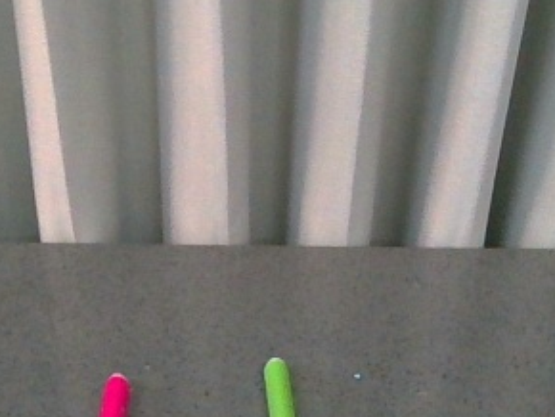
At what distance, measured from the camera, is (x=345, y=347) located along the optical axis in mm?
546

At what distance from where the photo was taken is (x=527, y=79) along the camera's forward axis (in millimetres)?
633

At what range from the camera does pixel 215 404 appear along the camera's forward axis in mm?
485

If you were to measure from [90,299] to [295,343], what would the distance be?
0.538 ft

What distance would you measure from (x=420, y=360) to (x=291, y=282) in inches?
5.07

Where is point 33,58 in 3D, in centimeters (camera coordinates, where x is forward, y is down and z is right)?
(57.0, -11.5, -18.7)

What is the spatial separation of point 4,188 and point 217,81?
232 millimetres

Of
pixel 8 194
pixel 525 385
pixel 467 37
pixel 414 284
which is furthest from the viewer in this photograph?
pixel 8 194

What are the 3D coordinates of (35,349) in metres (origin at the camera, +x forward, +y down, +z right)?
(0.526, 0.100, -0.172)

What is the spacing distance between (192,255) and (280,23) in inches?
8.07

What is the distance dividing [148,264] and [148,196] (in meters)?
0.08

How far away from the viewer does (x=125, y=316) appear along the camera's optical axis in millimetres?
566

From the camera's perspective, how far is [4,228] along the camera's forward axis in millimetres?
697

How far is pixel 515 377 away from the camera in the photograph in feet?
1.72

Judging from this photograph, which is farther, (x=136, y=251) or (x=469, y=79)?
(x=136, y=251)

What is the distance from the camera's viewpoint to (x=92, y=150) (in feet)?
2.08

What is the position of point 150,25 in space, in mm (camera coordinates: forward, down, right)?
(613, -148, -104)

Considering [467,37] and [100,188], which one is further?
[100,188]

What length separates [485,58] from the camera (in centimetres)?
58.4

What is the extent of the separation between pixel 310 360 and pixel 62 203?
0.26 metres

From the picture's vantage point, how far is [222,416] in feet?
1.56

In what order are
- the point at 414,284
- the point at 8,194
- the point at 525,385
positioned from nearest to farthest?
the point at 525,385, the point at 414,284, the point at 8,194

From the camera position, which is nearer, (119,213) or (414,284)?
(414,284)
